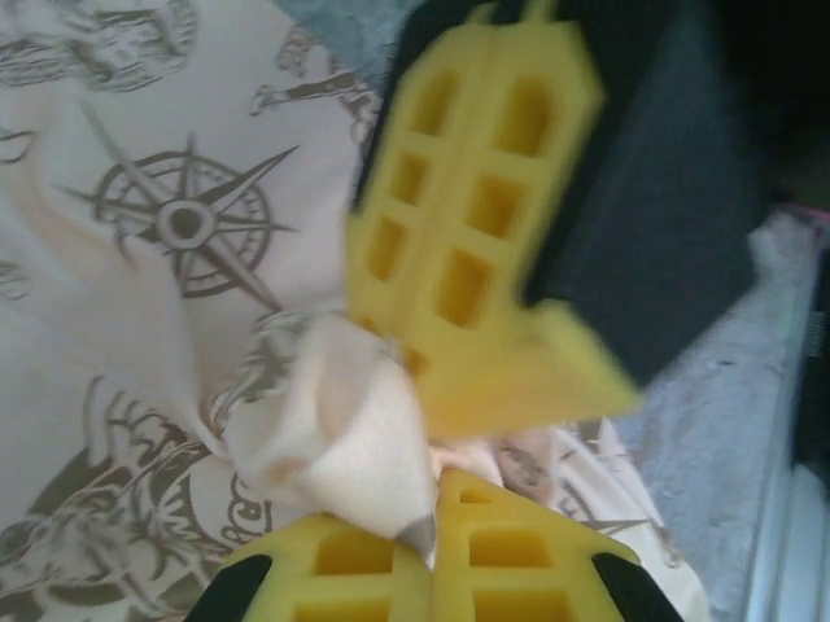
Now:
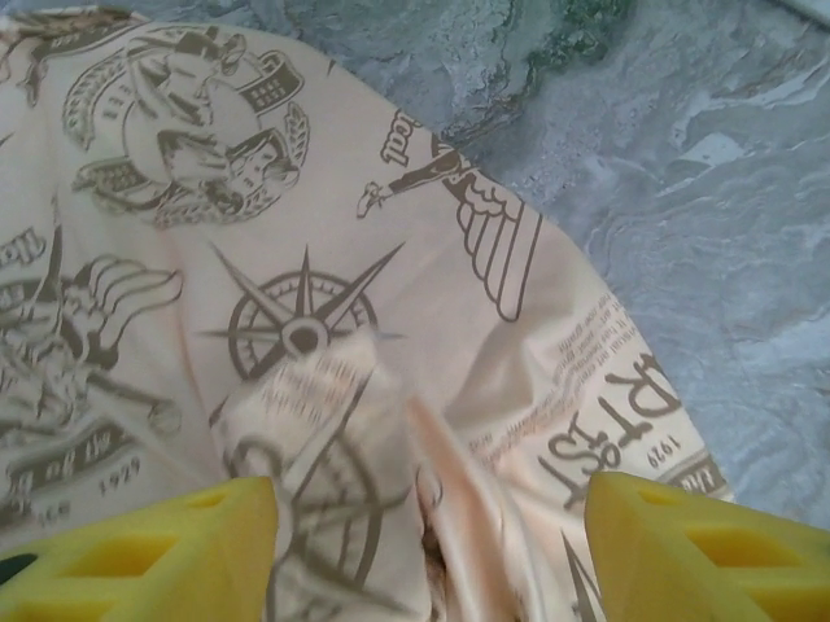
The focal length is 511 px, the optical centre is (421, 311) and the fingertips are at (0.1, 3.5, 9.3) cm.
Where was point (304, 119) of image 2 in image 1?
[192, 10]
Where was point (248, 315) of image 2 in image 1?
[119, 188]
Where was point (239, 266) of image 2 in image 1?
[110, 133]
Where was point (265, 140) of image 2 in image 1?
[144, 18]
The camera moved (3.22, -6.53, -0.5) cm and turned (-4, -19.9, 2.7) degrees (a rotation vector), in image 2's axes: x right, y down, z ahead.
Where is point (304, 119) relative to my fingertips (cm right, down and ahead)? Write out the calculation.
Same point in image 1: (192, 10)
Lens distortion: small
Without the rotation = (192, 10) rotated by (4, 19.9, -2.7) degrees = (364, -3)
Parallax in y = -3 - 119 = -122 px
Pixels from centre = -3 - 311 = -314 px
Depth = (focal length * move down - pixels from centre * move ahead) / parallax = (511 * (-6.53) - (-314) * (-0.5)) / (-122) = (-3336.83 - 157) / (-122) = -3493.83 / (-122) = 28.6 cm
Right of the camera = (x - centre x) * depth / focal length = (304 - 421) * 28.6 / 511 = -6.5 cm
Down from the camera = (y - centre y) * depth / focal length = (119 - 311) * 28.6 / 511 = -10.7 cm
From the fingertips = (right, down, depth) - fingertips = (-6.5, -10.7, 28.6) - (0.1, 3.5, 9.3) = (-6.6, -14.2, 19.3) cm
If I closed now, would that point be between the fingertips? no
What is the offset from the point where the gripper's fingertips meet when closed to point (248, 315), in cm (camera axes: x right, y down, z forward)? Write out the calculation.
Same point in image 1: (119, 188)
Lens distortion: small
Without the rotation = (119, 188) rotated by (4, 19.9, -2.7) degrees = (316, 177)
Parallax in y = 177 - 315 = -138 px
Pixels from centre = 177 - 311 = -134 px
Depth = (focal length * move down - pixels from centre * move ahead) / parallax = (511 * (-6.53) - (-134) * (-0.5)) / (-138) = (-3336.83 - 67) / (-138) = -3403.83 / (-138) = 24.7 cm
Right of the camera = (x - centre x) * depth / focal length = (248 - 421) * 24.7 / 511 = -8.4 cm
Down from the camera = (y - centre y) * depth / focal length = (315 - 311) * 24.7 / 511 = 0.2 cm
From the fingertips = (right, down, depth) - fingertips = (-8.4, 0.2, 24.7) - (0.1, 3.5, 9.3) = (-8.5, -3.3, 15.4) cm
If I closed now, would that point be between the fingertips? no
